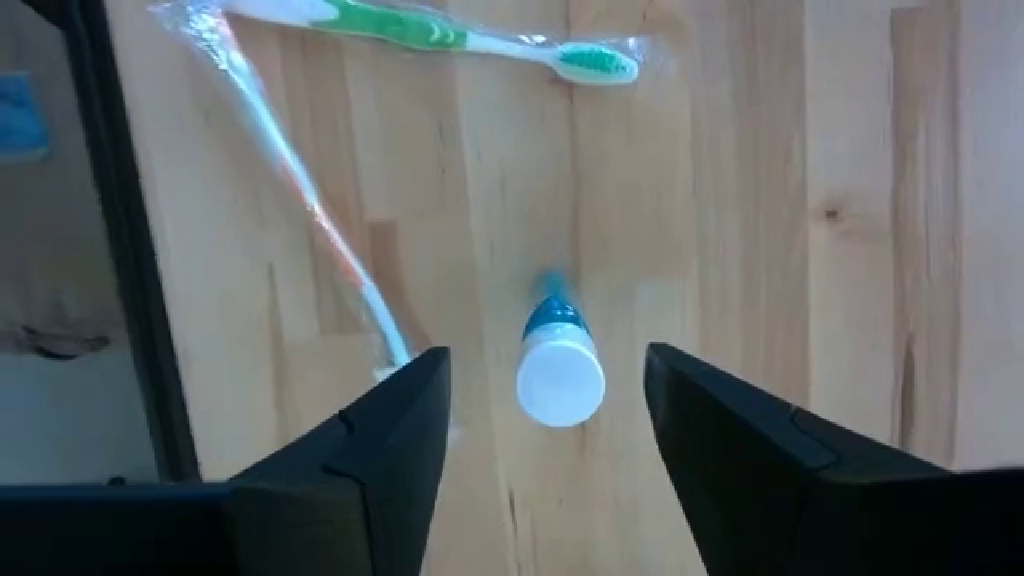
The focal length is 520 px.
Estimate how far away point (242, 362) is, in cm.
24.9
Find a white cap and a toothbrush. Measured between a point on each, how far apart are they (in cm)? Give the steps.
White cap: pixel (560, 378), depth: about 13.2 cm
Toothbrush: pixel (592, 64), depth: about 20.4 cm
Gap across the image: about 11.2 cm
Depth gap = 20.4 - 13.2 = 7.2 cm
Straight-line distance = sqrt(gap across the image^2 + depth gap^2) = sqrt(11.2^2 + 7.2^2) = 13.3 cm
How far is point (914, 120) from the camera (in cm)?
20.6
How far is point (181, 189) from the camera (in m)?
0.233
